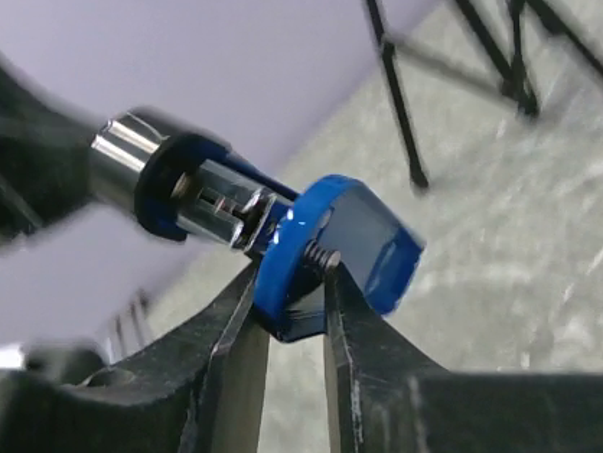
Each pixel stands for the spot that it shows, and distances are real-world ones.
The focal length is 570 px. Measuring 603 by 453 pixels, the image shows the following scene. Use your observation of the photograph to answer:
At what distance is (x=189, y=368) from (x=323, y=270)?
0.057m

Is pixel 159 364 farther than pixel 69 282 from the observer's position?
No

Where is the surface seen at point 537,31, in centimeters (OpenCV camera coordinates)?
(26.7, -22.1, 62.4)

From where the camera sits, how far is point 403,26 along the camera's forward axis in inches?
34.65

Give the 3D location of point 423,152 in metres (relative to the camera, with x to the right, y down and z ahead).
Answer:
(0.133, -0.081, 0.616)

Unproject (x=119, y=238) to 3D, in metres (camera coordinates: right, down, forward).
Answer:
(-0.258, 0.017, 0.812)

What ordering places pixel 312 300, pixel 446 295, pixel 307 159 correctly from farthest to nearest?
pixel 307 159
pixel 446 295
pixel 312 300

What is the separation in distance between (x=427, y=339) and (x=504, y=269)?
0.266ft

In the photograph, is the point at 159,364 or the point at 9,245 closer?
the point at 159,364

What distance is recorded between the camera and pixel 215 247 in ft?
2.642

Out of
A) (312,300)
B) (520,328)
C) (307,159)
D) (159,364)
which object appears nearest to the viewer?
(159,364)

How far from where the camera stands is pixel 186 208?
14.9 centimetres

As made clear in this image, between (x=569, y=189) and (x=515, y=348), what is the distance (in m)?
0.144

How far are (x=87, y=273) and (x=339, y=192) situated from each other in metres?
0.760

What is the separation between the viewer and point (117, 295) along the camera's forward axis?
84.0cm

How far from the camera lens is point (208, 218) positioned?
14.7cm

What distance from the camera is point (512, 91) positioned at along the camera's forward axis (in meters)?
0.503

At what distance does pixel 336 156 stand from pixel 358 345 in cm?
66.5

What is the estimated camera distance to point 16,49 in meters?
0.694

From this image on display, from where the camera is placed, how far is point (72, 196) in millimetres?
330

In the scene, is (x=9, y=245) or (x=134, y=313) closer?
(x=9, y=245)

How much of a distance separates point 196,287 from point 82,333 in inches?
8.16

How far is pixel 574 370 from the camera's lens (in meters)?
0.352
